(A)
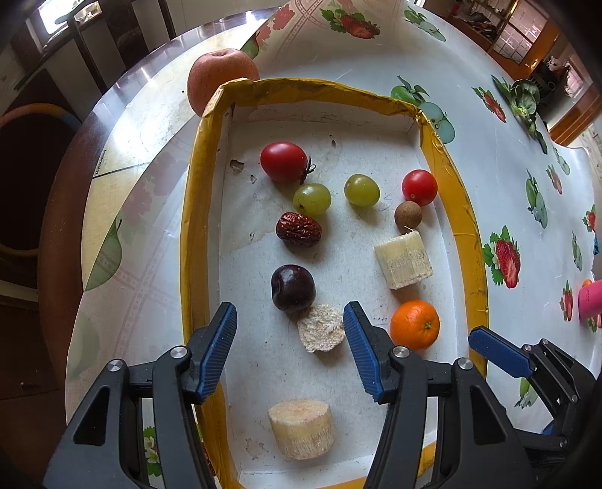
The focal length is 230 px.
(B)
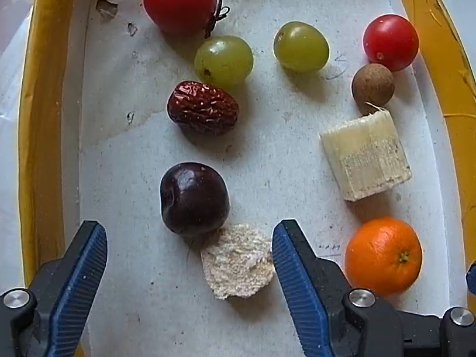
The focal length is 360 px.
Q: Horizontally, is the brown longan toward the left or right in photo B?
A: right
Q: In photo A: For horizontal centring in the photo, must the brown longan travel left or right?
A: left
